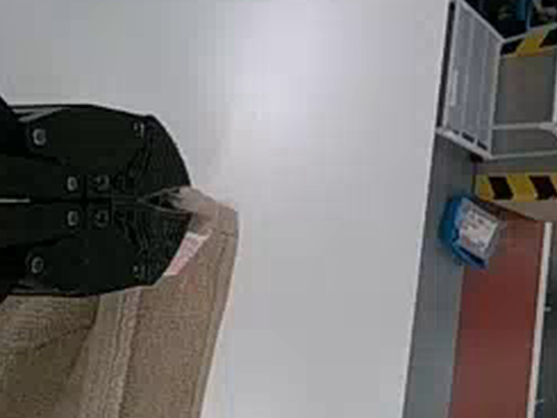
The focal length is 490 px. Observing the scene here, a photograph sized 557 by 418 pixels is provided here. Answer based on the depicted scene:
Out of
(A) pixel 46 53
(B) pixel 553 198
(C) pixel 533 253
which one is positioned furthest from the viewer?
(C) pixel 533 253

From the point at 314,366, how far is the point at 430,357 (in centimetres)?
169.6

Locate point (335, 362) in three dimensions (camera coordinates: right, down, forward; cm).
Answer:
(4.7, 12.4, 39.6)

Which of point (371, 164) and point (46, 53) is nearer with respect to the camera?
point (46, 53)

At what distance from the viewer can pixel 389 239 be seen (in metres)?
0.434

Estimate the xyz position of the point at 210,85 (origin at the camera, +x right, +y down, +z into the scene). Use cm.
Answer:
(-4.3, -8.1, 32.9)

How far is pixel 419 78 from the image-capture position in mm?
453

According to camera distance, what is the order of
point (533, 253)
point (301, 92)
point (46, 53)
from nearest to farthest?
1. point (46, 53)
2. point (301, 92)
3. point (533, 253)

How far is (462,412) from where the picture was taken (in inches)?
81.72

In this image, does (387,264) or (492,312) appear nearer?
(387,264)

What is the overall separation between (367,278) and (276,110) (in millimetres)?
163

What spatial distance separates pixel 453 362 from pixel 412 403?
309 millimetres

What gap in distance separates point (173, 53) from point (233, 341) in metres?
0.190

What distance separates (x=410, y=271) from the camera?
1.489ft

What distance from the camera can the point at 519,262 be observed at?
2.410 m

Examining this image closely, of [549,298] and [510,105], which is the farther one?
[549,298]

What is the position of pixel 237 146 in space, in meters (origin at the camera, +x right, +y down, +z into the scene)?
(-0.026, -0.042, 0.339)

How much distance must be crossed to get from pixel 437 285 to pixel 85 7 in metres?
1.837

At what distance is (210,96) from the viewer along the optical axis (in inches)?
12.95

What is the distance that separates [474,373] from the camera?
2.137m

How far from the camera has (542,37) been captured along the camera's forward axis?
6.254 ft

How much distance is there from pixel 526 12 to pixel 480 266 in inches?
44.85

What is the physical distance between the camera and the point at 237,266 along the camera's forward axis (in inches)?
13.28
